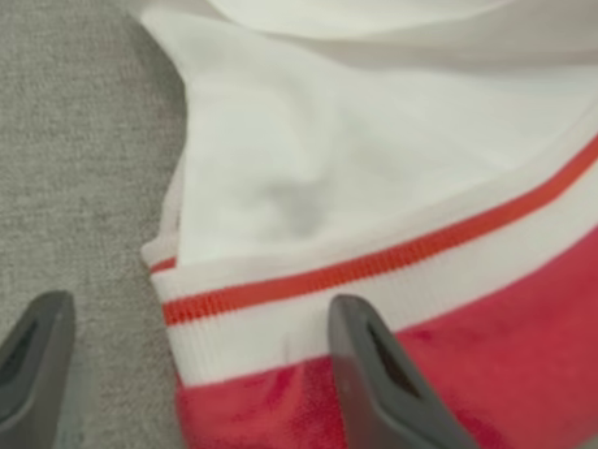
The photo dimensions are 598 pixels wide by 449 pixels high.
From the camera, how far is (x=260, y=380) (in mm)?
103

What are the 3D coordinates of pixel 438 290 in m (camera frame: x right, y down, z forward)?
(0.024, 0.012, 0.118)

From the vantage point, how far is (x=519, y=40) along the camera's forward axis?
0.153 meters

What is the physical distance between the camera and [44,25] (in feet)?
0.529

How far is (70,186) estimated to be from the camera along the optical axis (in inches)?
5.00

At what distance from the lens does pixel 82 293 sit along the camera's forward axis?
112 mm

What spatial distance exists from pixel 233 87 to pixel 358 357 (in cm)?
6.8

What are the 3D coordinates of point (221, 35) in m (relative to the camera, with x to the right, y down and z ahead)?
(-0.017, -0.040, 0.139)

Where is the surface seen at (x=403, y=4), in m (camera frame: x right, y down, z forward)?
(0.023, -0.049, 0.153)

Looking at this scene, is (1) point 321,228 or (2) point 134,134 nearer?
(1) point 321,228

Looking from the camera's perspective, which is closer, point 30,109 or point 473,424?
point 473,424

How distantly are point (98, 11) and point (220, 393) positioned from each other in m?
0.116

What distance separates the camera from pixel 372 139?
0.429 feet

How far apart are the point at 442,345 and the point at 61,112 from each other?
9.5 centimetres

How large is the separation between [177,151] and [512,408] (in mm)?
82

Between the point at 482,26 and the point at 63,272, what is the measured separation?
0.103 m

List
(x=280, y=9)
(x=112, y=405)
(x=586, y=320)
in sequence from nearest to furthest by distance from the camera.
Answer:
(x=112, y=405) < (x=586, y=320) < (x=280, y=9)

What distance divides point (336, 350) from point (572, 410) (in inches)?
1.72

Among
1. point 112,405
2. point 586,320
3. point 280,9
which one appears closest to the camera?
point 112,405

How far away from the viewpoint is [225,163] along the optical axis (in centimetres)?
12.0

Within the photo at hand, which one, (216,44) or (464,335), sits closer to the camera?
(464,335)

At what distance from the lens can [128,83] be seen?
0.151 metres

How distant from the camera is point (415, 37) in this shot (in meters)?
0.146
